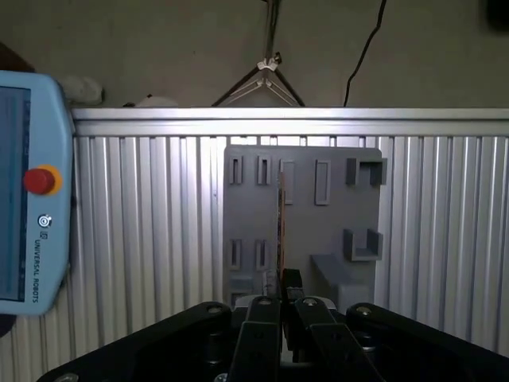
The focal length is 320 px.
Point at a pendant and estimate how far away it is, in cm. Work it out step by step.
Location: (32, 207)
Edges: (36, 74), (36, 314)
Size in pixels = 314 - 74 = 240 px
Physical size ≈ 29.0 cm
Distance from the camera = focal length × physical size / size in pixels = 320 × 29.0 / 240 = 38.7 cm
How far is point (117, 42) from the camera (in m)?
1.141
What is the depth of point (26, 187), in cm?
35.1
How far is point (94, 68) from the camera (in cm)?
114.7
